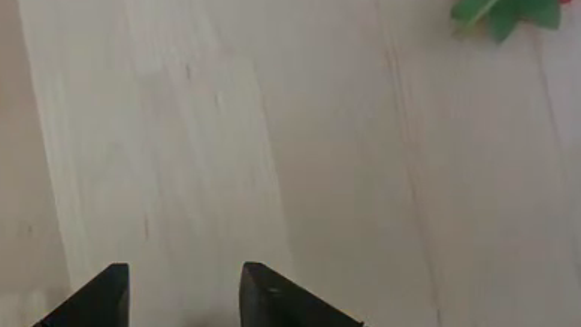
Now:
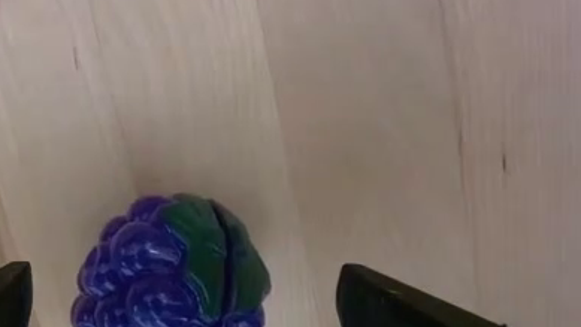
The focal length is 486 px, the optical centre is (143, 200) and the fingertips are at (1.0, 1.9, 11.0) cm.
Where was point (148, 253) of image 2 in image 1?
out of view
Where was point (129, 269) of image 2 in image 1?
out of view
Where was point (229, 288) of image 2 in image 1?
out of view
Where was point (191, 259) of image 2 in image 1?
out of view
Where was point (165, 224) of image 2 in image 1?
out of view
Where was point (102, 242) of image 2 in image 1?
out of view
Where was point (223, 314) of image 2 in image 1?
out of view
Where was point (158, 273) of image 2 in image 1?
out of view
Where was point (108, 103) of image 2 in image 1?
[168, 265]
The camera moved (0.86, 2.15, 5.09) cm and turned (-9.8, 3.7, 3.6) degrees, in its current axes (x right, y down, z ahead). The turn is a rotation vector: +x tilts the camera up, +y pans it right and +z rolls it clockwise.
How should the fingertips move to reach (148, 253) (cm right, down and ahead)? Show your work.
Same point in image 1: out of view, so can't triangulate
Depth: about 11.4 cm
Right of the camera = (x - centre x) * depth / focal length = (148 - 143) * 11.4 / 486 = 0.1 cm
Down from the camera = (y - centre y) * depth / focal length = (253 - 200) * 11.4 / 486 = 1.2 cm
From the fingertips = (right, down, depth) - fingertips = (0.1, 1.2, 11.4) - (1.0, 1.9, 11.0) = (-0.9, -0.7, 0.4) cm
Between the fingers? maybe
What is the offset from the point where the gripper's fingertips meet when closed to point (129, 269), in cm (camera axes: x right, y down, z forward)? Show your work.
Same point in image 1: out of view, so can't triangulate
Depth: about 11.5 cm
Right of the camera = (x - centre x) * depth / focal length = (129 - 143) * 11.5 / 486 = -0.3 cm
Down from the camera = (y - centre y) * depth / focal length = (269 - 200) * 11.5 / 486 = 1.6 cm
From the fingertips = (right, down, depth) - fingertips = (-0.3, 1.6, 11.5) - (1.0, 1.9, 11.0) = (-1.3, -0.3, 0.5) cm
Between the fingers? maybe
